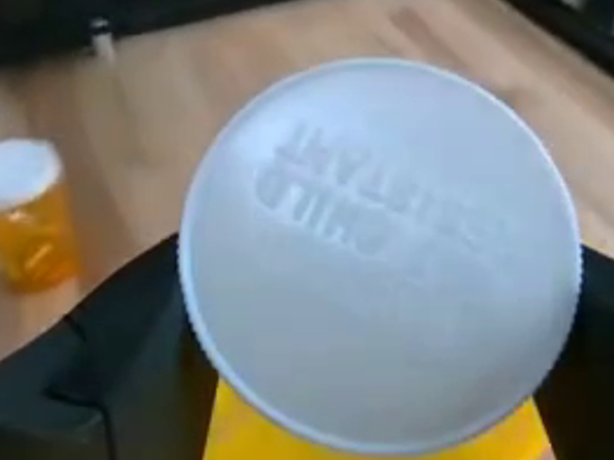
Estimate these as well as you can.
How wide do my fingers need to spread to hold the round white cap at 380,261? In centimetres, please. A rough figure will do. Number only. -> 4
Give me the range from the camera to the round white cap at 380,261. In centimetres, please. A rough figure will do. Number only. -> 8
